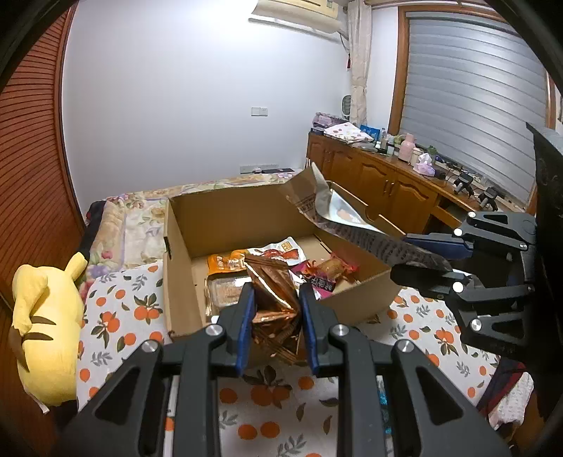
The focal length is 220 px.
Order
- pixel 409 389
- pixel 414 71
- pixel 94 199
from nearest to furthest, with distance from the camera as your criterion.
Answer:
pixel 409 389 < pixel 414 71 < pixel 94 199

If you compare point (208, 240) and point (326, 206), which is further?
point (208, 240)

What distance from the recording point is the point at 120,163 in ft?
4.96

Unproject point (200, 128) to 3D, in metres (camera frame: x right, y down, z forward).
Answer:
(-0.717, -0.967, 1.722)

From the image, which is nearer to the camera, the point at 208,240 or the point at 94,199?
the point at 208,240

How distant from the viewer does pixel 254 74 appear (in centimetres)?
161.2

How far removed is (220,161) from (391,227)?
1.99 metres

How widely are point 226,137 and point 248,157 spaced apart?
12.94 inches

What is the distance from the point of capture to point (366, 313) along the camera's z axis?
27.1cm

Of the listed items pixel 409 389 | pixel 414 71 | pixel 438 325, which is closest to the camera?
pixel 409 389

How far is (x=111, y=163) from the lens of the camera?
4.787ft

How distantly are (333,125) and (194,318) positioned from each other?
219.3 centimetres

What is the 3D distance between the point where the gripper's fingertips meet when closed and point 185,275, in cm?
19.8

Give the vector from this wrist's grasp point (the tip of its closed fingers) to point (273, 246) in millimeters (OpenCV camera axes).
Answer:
(-10, -11, 269)

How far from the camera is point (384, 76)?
1493 mm

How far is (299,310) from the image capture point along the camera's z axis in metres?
0.11

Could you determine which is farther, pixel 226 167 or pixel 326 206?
pixel 226 167

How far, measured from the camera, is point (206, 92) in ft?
5.06

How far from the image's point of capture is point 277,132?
2077 millimetres

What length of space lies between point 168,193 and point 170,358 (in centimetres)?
132.8

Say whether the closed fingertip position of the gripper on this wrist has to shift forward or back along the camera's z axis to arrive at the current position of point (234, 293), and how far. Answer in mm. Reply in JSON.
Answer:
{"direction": "forward", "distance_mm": 168}

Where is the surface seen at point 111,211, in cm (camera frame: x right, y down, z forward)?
(-79.9, -10.7, 79.9)

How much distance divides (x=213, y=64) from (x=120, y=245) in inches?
66.64

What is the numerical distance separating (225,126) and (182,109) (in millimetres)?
451

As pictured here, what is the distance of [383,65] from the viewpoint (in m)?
1.45

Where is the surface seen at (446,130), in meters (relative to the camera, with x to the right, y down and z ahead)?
(1.369, -0.846, 1.216)

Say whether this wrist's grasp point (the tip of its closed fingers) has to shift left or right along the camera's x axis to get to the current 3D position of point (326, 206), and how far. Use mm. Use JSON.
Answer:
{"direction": "right", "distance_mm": 24}
